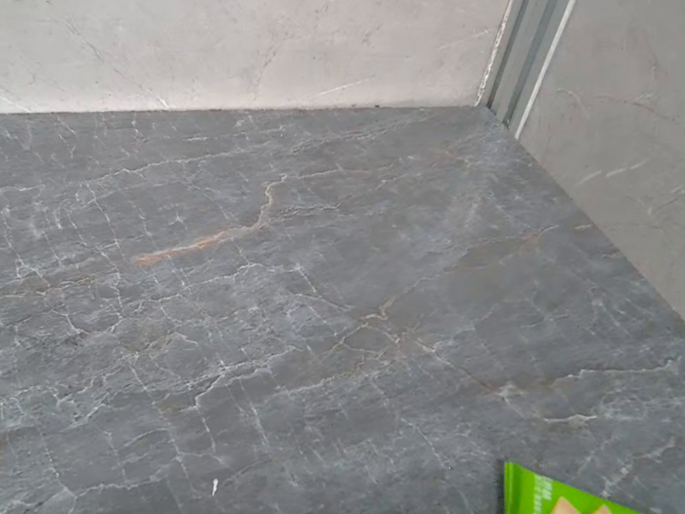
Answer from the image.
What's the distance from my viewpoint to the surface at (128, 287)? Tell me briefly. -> About 9.9 inches.
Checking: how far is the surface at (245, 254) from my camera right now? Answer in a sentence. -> Its depth is about 11.2 inches.
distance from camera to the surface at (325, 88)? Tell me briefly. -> About 18.2 inches.
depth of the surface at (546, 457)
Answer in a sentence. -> Its depth is about 8.6 inches.
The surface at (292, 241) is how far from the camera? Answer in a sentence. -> It's about 11.8 inches away.
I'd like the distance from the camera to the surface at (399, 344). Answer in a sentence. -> The camera is 10.0 inches from the surface at (399, 344).
